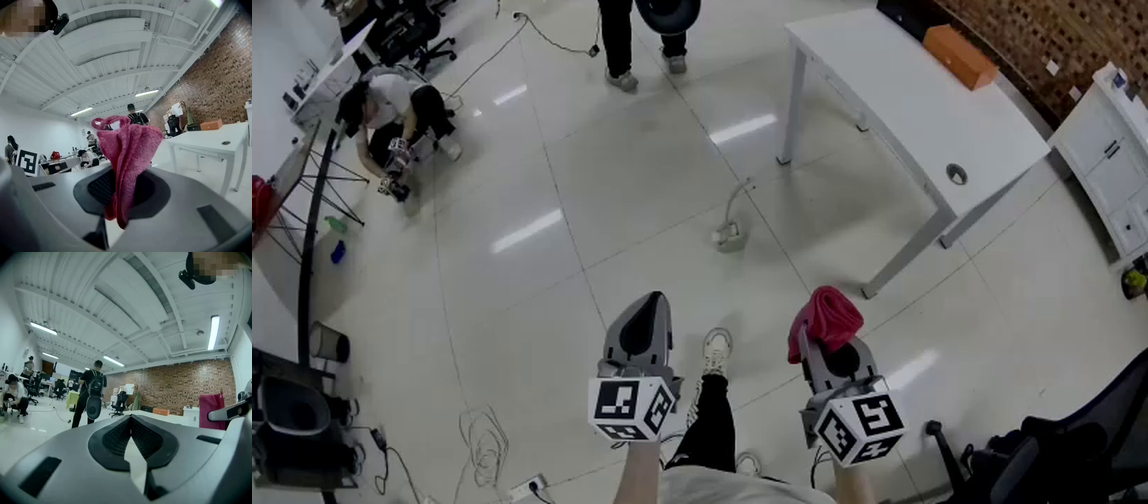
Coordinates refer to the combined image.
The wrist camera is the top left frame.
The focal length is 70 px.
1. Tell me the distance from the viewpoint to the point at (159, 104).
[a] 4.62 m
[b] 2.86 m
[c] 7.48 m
a
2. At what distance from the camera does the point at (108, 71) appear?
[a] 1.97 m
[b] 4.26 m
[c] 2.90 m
a
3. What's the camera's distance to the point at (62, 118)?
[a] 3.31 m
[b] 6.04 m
a
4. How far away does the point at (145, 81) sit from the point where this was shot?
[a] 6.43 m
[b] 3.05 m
b
